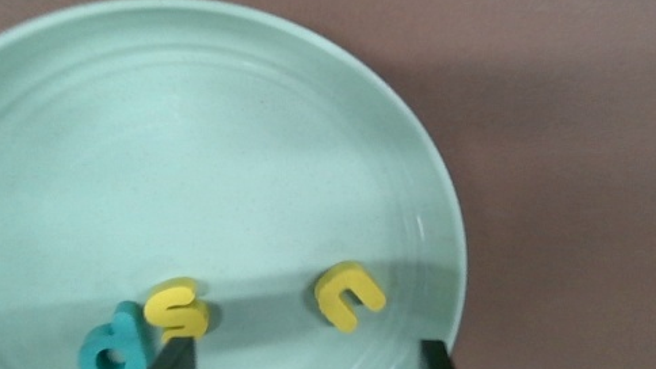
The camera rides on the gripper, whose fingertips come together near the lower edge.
fingertip-to-green plate @ (111, 143) displacement - Left: 0.069m, then up: 0.067m, then forward: 0.025m.
